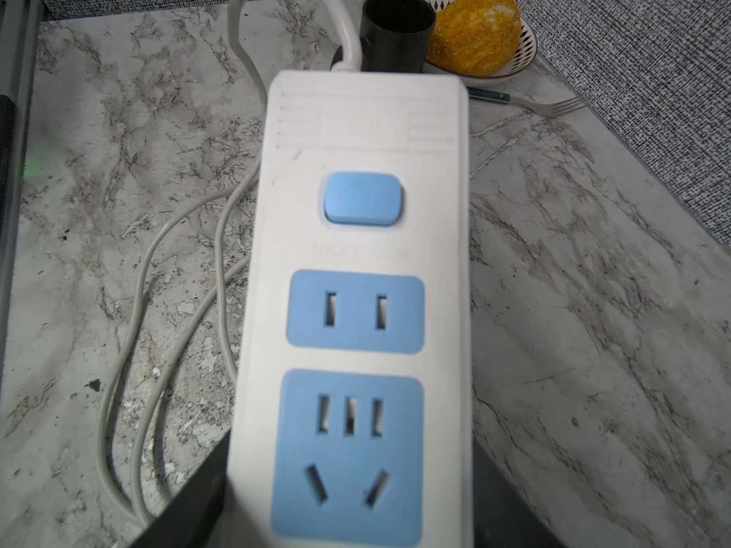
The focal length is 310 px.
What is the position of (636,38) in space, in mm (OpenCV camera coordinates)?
(349, -284, 410)

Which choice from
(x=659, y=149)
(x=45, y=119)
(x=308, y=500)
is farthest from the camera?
(x=659, y=149)

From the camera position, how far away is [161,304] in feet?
0.880

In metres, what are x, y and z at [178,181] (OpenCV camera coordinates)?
(-0.208, -0.096, 0.326)

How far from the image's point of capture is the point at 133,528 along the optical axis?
0.203 m

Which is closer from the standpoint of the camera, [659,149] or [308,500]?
[308,500]

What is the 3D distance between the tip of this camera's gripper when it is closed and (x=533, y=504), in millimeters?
235

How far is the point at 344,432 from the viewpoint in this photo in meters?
0.066

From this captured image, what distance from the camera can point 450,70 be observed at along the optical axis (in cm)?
42.4

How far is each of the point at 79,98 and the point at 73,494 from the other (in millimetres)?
412

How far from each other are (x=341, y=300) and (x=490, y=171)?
383 mm

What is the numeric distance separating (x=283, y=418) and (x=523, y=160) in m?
0.444

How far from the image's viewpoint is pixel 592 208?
392mm

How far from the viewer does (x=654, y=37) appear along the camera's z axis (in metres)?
0.394

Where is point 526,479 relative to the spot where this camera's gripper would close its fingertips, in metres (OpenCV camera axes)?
(0.132, 0.104, 0.158)

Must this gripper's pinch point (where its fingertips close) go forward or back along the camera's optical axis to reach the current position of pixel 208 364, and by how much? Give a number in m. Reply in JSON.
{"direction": "forward", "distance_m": 0.157}

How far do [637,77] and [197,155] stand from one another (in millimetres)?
566

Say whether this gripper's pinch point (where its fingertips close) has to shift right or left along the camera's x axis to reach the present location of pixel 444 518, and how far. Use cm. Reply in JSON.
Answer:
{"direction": "right", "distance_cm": 2.1}

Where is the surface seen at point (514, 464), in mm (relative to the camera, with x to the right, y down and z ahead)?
(119, 143, 258)

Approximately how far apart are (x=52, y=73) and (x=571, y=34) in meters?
0.736

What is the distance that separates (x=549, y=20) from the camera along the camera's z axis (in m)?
0.503

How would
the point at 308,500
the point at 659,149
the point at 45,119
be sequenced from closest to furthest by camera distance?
1. the point at 308,500
2. the point at 45,119
3. the point at 659,149

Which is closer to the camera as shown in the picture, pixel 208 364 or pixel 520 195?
pixel 208 364

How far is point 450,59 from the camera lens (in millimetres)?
414

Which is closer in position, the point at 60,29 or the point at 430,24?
the point at 430,24

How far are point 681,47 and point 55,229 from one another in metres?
0.712

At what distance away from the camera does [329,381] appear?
68 mm
